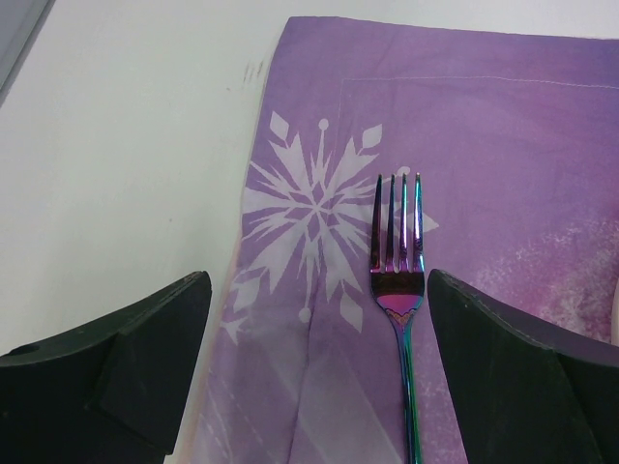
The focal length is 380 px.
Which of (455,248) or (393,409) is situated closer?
(393,409)

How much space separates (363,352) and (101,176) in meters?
0.178

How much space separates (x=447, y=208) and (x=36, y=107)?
26.6 cm

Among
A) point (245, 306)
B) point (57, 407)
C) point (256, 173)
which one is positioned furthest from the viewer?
point (256, 173)

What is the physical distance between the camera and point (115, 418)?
8.2 cm

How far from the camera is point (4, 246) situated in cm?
20.4

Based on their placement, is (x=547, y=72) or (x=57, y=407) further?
(x=547, y=72)

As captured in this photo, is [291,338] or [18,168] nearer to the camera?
[291,338]

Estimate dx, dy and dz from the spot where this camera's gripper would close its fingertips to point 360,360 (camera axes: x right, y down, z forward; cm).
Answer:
(2.0, 3.8, 2.1)

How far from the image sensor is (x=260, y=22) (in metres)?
0.267

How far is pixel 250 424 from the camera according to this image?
162 mm

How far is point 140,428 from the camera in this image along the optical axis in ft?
0.308

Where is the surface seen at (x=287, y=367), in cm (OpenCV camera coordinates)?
(-1.2, 6.1, 17.0)

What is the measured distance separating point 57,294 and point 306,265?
0.420 feet

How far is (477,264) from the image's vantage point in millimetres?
187

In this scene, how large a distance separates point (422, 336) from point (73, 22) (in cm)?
32.3

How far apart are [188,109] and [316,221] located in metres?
0.114

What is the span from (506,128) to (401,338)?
13.9 cm

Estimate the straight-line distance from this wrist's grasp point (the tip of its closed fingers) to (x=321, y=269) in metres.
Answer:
0.039

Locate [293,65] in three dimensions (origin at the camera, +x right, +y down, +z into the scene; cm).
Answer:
(-1.4, -10.9, 24.6)

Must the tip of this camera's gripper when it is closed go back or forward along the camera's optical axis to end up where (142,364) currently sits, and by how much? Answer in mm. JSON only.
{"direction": "back", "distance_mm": 54}

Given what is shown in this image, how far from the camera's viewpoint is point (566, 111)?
22.2 centimetres

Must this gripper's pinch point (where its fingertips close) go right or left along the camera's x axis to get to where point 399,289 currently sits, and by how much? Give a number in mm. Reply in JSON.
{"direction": "right", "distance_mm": 40}

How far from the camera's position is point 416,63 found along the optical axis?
242mm

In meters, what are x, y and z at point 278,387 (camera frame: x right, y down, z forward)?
(-0.016, 0.069, 0.167)

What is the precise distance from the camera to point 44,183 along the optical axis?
22.0 centimetres

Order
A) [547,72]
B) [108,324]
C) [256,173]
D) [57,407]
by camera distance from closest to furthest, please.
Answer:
1. [57,407]
2. [108,324]
3. [256,173]
4. [547,72]
